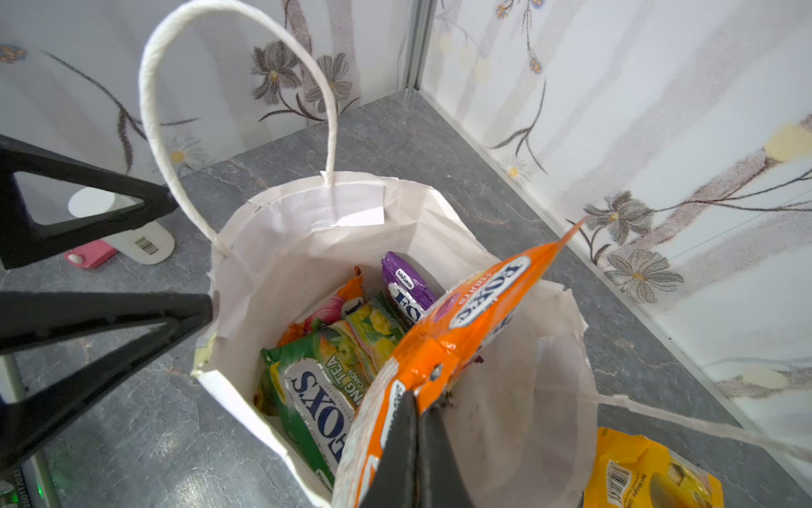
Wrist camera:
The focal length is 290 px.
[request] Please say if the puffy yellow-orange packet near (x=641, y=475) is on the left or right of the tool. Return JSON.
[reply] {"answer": "right"}
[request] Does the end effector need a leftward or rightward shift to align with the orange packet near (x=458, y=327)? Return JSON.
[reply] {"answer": "right"}
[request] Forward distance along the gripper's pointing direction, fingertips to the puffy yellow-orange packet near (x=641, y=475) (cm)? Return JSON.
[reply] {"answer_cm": 11.6}
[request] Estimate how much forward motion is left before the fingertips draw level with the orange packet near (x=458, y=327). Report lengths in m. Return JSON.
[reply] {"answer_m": 0.008}
